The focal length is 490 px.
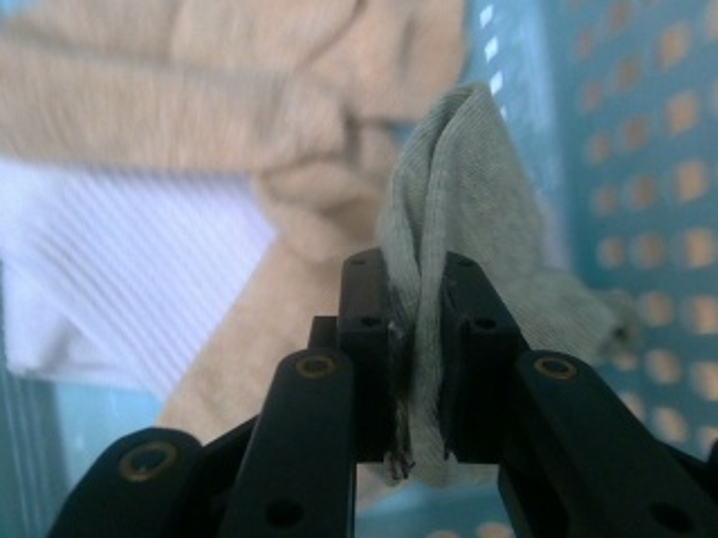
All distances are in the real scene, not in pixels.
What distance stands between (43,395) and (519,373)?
150mm

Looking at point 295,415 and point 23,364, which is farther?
point 23,364

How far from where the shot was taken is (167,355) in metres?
0.138

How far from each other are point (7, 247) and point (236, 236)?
6.2 centimetres

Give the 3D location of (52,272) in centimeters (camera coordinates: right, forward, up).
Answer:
(-8.5, 13.4, -0.1)

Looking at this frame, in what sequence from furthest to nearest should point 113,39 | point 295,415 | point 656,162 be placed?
point 113,39 > point 656,162 > point 295,415

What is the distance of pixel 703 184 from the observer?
104 millimetres

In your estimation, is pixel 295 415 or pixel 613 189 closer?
pixel 295 415

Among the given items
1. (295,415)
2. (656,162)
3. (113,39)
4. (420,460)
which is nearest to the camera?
(295,415)

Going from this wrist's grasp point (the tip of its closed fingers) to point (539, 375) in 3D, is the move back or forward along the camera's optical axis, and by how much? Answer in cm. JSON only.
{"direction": "back", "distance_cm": 4.4}

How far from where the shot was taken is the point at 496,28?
0.510 ft

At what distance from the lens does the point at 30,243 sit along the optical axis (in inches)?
5.20

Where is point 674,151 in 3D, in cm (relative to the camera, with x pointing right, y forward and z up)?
(7.2, 11.0, 2.7)

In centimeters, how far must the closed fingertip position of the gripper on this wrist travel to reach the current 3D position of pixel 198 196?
6.4

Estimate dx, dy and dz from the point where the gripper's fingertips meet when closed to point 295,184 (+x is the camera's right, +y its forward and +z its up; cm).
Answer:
(-2.6, 1.9, 2.9)

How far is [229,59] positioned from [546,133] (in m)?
0.101

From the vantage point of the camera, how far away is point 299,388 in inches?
2.58

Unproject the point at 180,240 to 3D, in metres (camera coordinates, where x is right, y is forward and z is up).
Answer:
(-0.050, 0.137, 0.008)

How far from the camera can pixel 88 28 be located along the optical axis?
0.136 metres

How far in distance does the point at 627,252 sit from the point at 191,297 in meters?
0.120

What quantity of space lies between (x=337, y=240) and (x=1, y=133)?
3.62 inches

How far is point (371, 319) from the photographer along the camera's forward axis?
0.079 metres

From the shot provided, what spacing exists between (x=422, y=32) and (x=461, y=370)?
0.369ft

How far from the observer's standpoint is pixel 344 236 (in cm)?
13.3

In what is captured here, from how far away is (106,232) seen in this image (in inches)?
5.36

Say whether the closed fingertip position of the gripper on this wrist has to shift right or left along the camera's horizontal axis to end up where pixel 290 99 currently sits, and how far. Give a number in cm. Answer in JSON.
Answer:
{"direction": "left", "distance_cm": 2.7}
